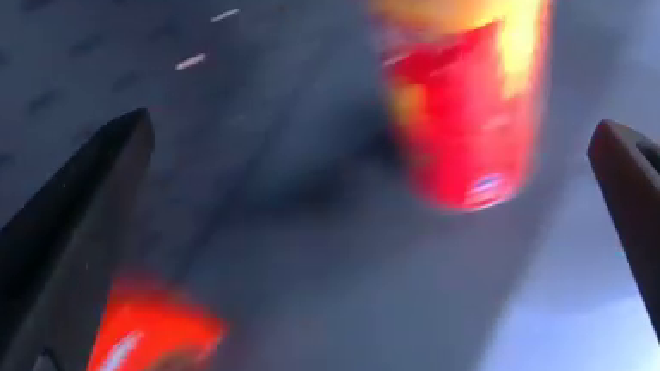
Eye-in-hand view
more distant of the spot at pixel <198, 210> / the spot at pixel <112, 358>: the spot at pixel <198, 210>
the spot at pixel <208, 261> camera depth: 12 inches
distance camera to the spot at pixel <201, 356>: 11 inches
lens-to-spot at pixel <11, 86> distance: 7 inches
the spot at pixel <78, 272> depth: 3 inches
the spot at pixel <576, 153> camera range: 11 inches
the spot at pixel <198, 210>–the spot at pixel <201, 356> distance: 3 inches
